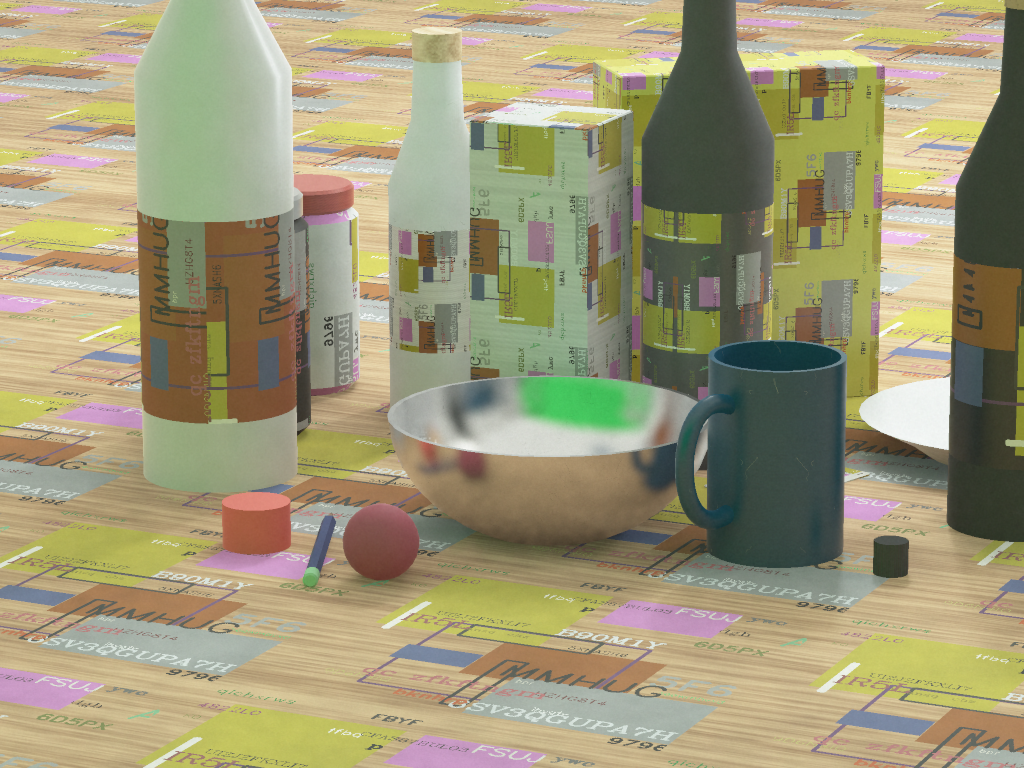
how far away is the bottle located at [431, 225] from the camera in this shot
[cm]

232

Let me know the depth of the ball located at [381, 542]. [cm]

200

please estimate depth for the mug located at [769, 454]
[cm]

203

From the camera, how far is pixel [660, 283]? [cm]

222

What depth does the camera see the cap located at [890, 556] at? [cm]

202

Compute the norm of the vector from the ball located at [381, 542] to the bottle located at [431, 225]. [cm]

37

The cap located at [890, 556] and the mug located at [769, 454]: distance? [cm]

8

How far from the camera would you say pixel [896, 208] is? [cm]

297

